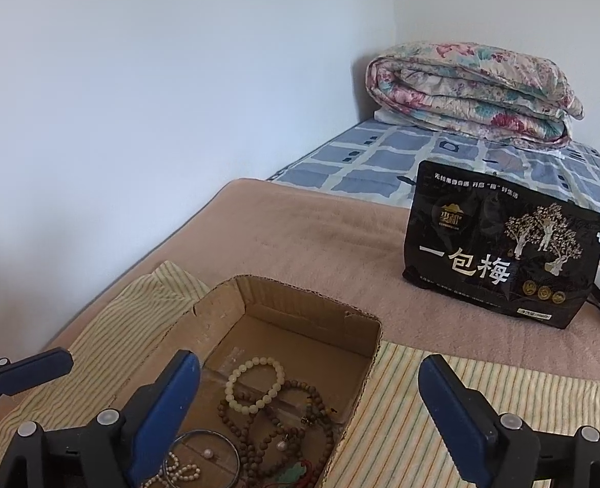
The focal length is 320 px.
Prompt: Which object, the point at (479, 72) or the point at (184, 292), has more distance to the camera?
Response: The point at (479, 72)

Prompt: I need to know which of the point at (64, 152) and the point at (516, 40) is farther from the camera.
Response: The point at (516, 40)

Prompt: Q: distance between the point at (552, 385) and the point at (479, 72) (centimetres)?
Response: 89.4 centimeters

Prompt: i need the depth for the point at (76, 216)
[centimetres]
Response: 37.2 centimeters

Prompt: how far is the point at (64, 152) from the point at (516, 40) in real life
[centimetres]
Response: 157.1 centimeters

